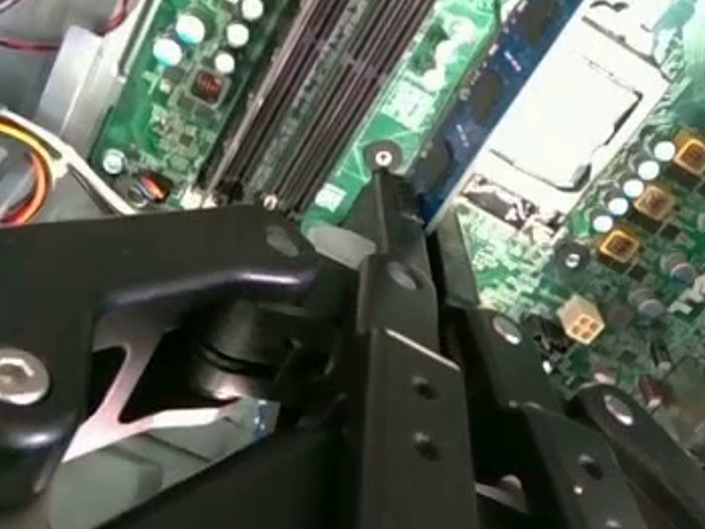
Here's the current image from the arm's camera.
| depth to the point at x=679, y=394 (inches) | 12 |
| camera depth of the point at x=382, y=420 (inches) | 3 |
| range to the point at x=493, y=471 (inches) | 4 |
| closer: the point at x=463, y=479 or the point at x=611, y=27 | point at x=463, y=479 |
| the point at x=366, y=497 distance from viewpoint (inches) | 3 |
